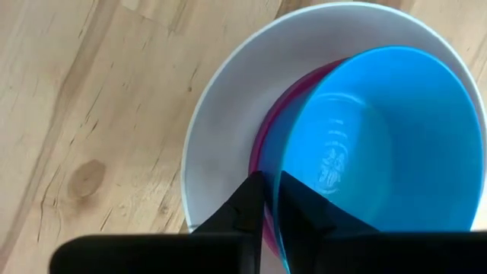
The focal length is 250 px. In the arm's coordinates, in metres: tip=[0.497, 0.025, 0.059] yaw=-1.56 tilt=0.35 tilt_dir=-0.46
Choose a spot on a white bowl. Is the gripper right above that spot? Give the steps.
White bowl: pixel (217, 130)
Where the gripper would land: (248, 162)
Offset right in the picture ≈ -0.020 m
Offset up in the picture ≈ 0.021 m
Picture right, in the arm's axes = (cos(yaw), sin(yaw)) = (cos(-1.56), sin(-1.56)) = (0.011, -1.000)
Picture up, in the arm's axes = (-sin(yaw), cos(yaw)) = (1.000, 0.011)
Move = offset right × picture right + offset up × picture up = -0.020 × (0.011, -1.000) + 0.021 × (1.000, 0.011) = (0.021, 0.020) m
New position = tip + move = (0.497, 0.025) + (0.021, 0.020) = (0.518, 0.045) m
Distance to move = √(0.021² + 0.020²) = 0.029 m
Lined up (within 0.02 m)? 0.029 ≥ 0.02, so no
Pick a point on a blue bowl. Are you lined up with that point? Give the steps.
Blue bowl: pixel (380, 144)
Where the gripper would land: (248, 162)
Offset right in the picture ≈ 0.076 m
Offset up in the picture ≈ 0.013 m
Picture right, in the arm's axes = (cos(yaw), sin(yaw)) = (cos(-1.56), sin(-1.56)) = (0.011, -1.000)
Picture up, in the arm's axes = (-sin(yaw), cos(yaw)) = (1.000, 0.011)
Move = offset right × picture right + offset up × picture up = 0.076 × (0.011, -1.000) + 0.013 × (1.000, 0.011) = (0.014, -0.076) m
New position = tip + move = (0.497, 0.025) + (0.014, -0.076) = (0.511, -0.051) m
Distance to move = √(0.014² + (-0.076)²) = 0.077 m
Lined up (within 0.02 m)? 0.077 ≥ 0.02, so no
